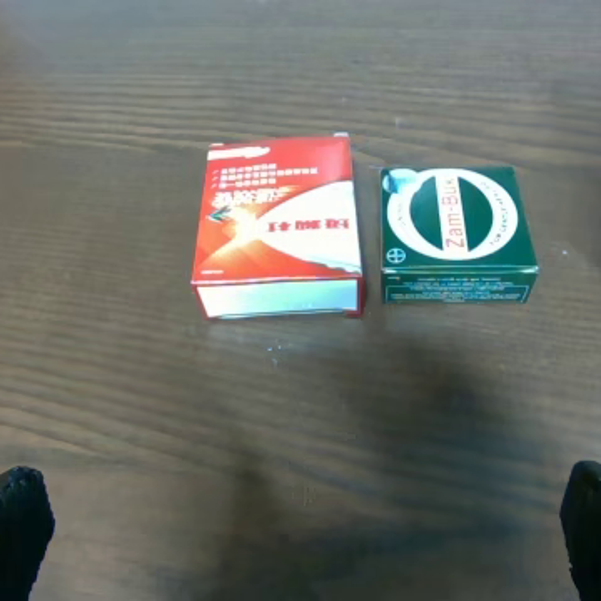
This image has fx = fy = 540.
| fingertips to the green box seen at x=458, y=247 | 15.9 cm |
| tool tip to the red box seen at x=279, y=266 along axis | 13.9 cm |
